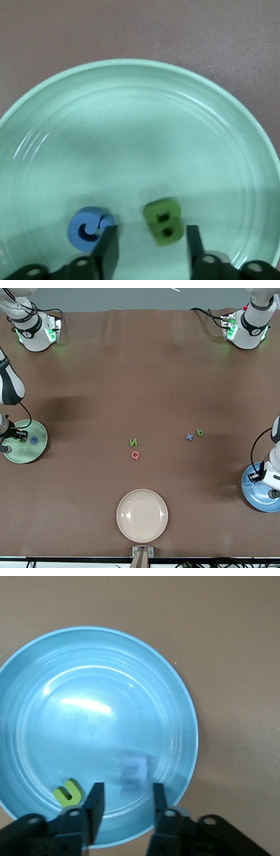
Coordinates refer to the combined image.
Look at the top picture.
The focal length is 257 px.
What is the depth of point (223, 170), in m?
0.174
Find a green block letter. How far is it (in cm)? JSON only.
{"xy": [164, 222], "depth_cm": 17.5}
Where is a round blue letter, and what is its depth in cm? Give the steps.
Location: (89, 228)
Opposite edges: (73, 245), (102, 209)
Apparent size = sqrt((102 - 73)^2 + (245 - 209)^2) = 46 px
Actual size: about 3.3 cm
Depth = focal length * actual size / apparent size = 257 * 3.3 / 46 = 18.4 cm
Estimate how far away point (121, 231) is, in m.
0.183
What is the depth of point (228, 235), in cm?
18.2
